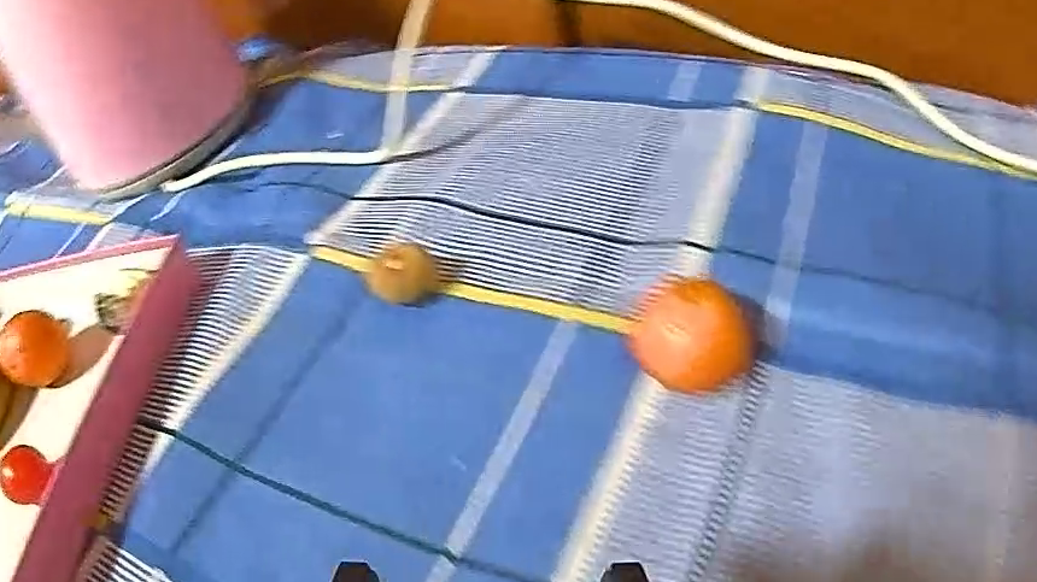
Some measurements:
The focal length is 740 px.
If the pink kettle at (118, 63) were nudged slightly to the left from the camera's view, would the pink kettle at (118, 63) and the orange at (687, 334) end up further apart or closer together?

further apart

Which side, right or left, should the arm veer to avoid clipping the pink kettle at (118, 63)?

right

To bring the camera into contact with one of the orange at (687, 334) or the pink kettle at (118, 63), which needs less travel?

the orange

If a label said the pink kettle at (118, 63) is longer than the orange at (687, 334), would the label be inaccurate?

no

If someone wrote a minus sign in front of their answer for the length of the orange at (687, 334) minus the length of the pink kettle at (118, 63), did they err?

no

